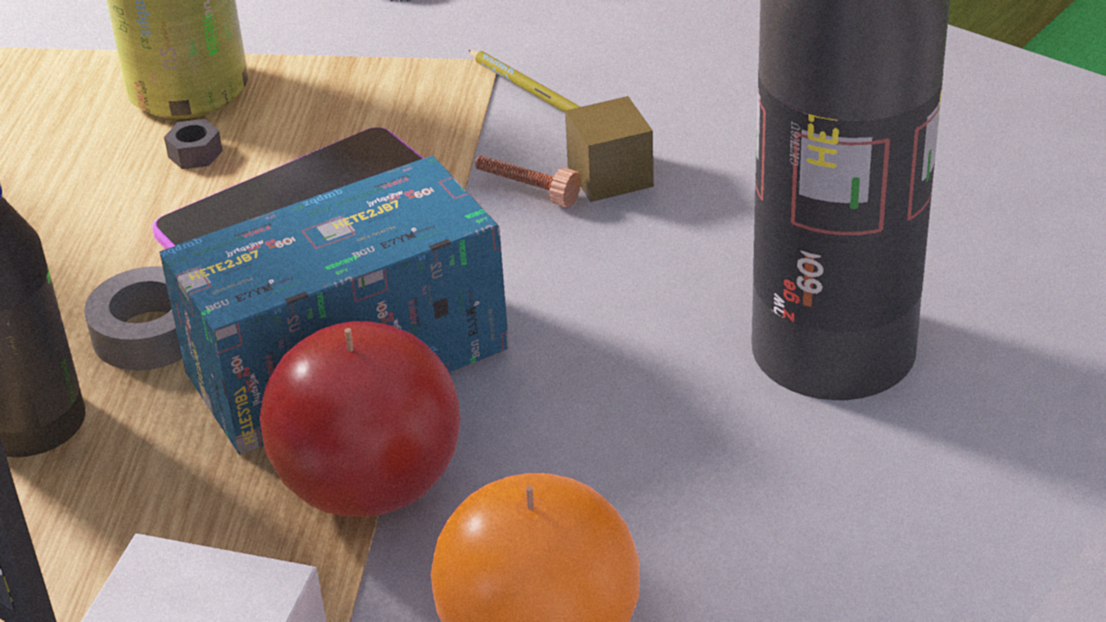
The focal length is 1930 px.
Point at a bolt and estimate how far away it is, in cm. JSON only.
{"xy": [556, 184], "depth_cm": 98.0}
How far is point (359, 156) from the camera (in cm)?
101.8
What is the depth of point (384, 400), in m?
0.775
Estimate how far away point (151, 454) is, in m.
0.858
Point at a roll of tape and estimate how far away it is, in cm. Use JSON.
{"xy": [132, 338], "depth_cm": 89.2}
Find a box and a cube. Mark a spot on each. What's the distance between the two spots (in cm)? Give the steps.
Box: at (335, 275), depth ≈ 83.4 cm
Cube: at (610, 148), depth ≈ 97.7 cm
Offset in the image plane ≈ 14.0 cm
Depth offset = 97.7 - 83.4 = 14.3 cm
Distance = √(offset in the image plane² + depth offset²) = √(14.0² + 14.3²) = 20.0 cm
